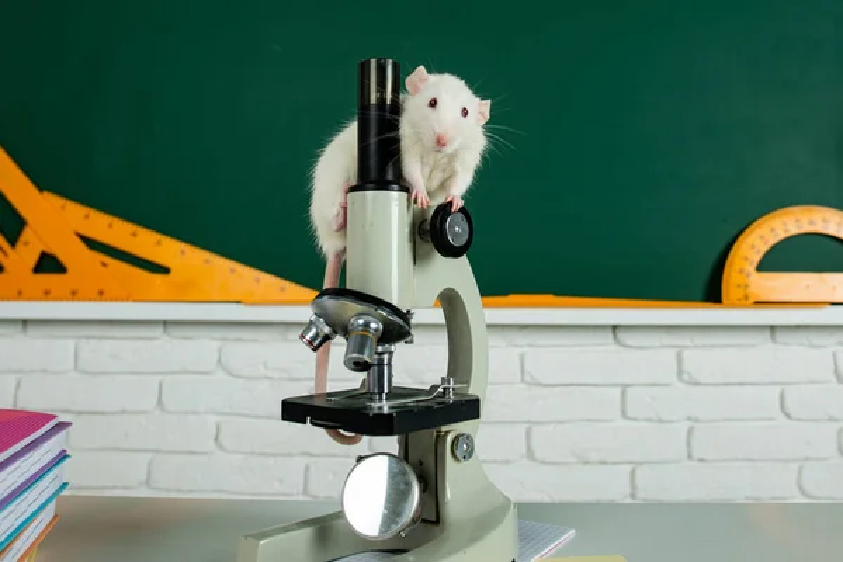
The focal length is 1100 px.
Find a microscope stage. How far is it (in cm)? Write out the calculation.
Location: (378, 415)
Edges: (281, 412), (479, 412)
Size in the image = 479 - 281 = 198 px
Actual size: about 11.6 cm
Depth = focal length * actual size / size in the image = 1100 * 11.6 / 198 = 64.4 cm
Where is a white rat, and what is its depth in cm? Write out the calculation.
Location: (423, 170)
Edges: (316, 392), (462, 80)
Size in the image = sqrt((462 - 316)^2 + (392 - 80)^2) = 344 px
Actual size: about 23.0 cm
Depth = focal length * actual size / size in the image = 1100 * 23.0 / 344 = 73.5 cm
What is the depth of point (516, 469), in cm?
108.7
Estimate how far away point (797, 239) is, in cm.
106.5
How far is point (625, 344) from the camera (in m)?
1.079
